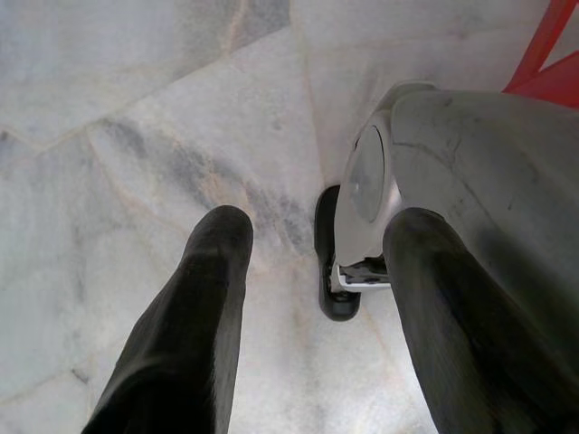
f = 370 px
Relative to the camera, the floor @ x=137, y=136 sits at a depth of 0.579 meters.
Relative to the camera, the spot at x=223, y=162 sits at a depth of 0.577 meters.
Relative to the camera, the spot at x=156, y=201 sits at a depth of 0.581 meters.
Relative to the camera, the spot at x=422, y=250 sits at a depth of 0.080 meters.
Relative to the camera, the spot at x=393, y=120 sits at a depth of 0.207 meters.
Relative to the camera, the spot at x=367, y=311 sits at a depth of 0.577 meters.
